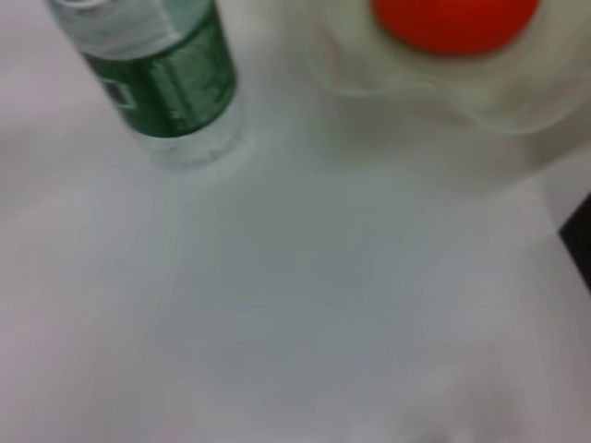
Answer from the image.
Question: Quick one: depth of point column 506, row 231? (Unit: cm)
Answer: 24.8

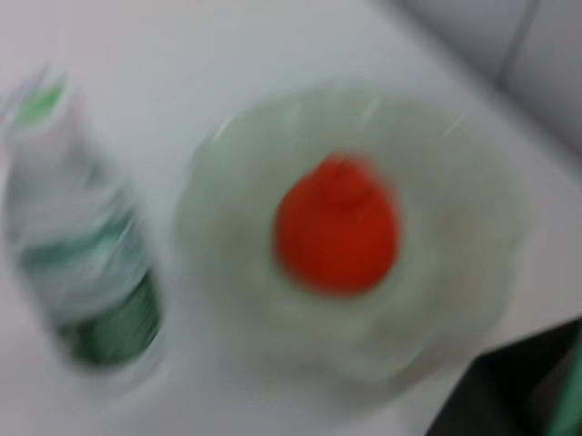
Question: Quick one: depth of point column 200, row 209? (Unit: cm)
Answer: 34.0

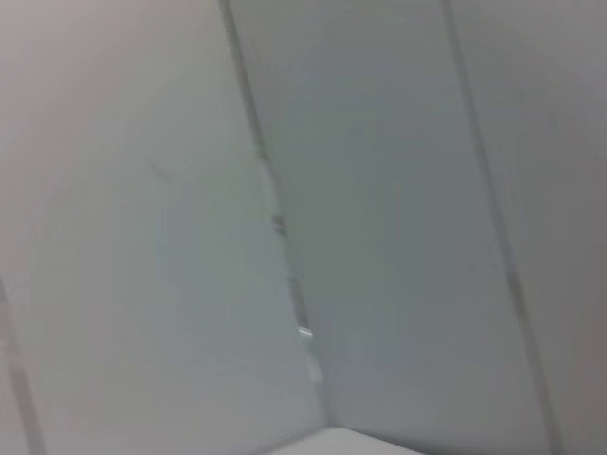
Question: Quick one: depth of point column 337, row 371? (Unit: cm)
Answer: 86.1

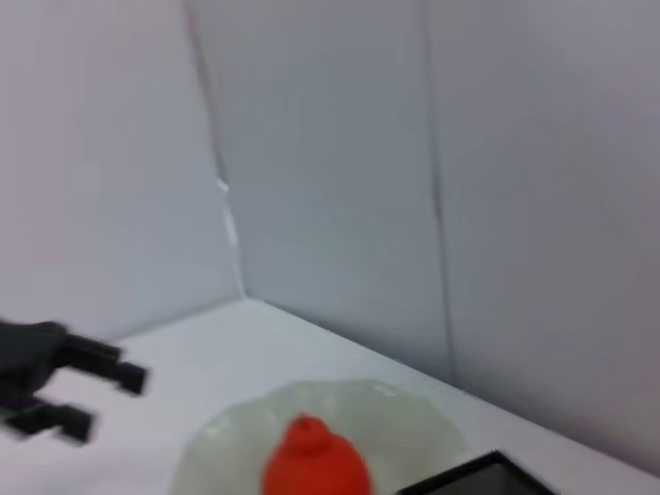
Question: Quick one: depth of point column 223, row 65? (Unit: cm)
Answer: 80.8

